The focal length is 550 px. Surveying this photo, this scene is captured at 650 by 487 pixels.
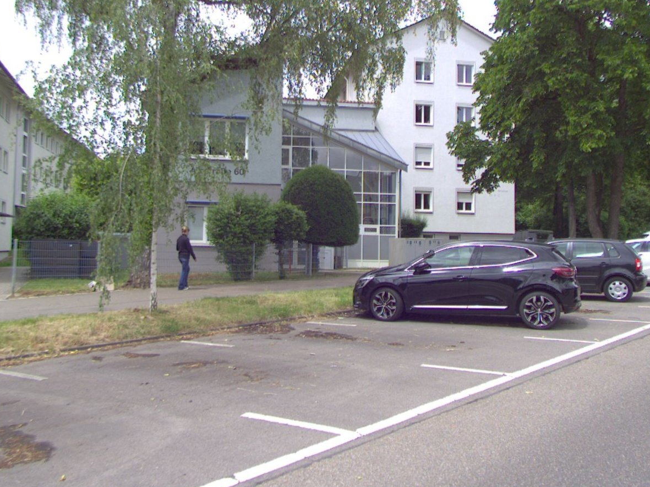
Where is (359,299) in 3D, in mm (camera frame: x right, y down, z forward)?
(650, 1038, 10562)

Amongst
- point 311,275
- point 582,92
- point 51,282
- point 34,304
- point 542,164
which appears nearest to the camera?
point 34,304

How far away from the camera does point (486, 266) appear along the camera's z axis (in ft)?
30.9

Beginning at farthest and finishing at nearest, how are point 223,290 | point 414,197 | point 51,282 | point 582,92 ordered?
point 414,197, point 582,92, point 51,282, point 223,290

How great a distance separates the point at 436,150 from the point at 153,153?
27551mm

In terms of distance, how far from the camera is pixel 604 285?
1323cm

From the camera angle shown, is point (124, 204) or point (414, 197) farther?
point (414, 197)

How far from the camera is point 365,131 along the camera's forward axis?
3197 centimetres

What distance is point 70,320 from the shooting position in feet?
28.1

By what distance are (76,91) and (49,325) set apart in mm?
3487

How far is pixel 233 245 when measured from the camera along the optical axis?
1679 centimetres

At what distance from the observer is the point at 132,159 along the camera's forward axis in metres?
8.58

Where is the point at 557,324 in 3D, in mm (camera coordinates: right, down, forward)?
(3807, 1280, 9269)

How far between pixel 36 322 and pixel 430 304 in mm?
6506

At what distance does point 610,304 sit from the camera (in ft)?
39.8

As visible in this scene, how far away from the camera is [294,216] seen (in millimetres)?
17861

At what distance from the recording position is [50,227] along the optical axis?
17.1 meters

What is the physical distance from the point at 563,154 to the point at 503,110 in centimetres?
286

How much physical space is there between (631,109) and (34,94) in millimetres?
21271

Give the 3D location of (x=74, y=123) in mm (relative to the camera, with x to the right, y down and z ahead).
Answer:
(-4177, -1912, 8802)

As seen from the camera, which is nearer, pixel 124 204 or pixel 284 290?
pixel 124 204

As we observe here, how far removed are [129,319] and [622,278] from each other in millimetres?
10847

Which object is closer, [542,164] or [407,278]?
[407,278]
